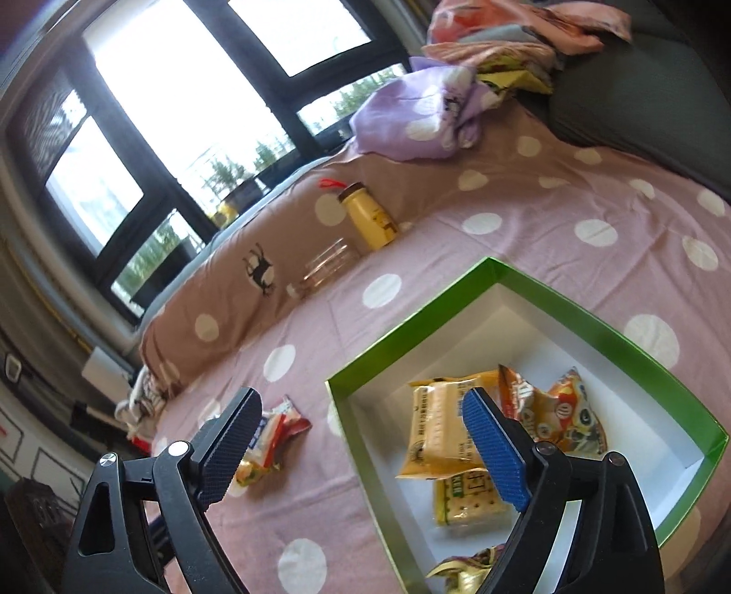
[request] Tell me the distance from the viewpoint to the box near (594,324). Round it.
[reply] 15 centimeters
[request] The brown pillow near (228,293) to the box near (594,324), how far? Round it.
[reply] 65 centimeters
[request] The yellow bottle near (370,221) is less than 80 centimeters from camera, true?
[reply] yes
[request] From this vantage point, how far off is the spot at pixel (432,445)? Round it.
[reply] 18 centimeters
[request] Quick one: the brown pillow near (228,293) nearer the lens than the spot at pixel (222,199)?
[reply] yes
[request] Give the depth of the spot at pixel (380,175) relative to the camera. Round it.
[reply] 53 centimeters
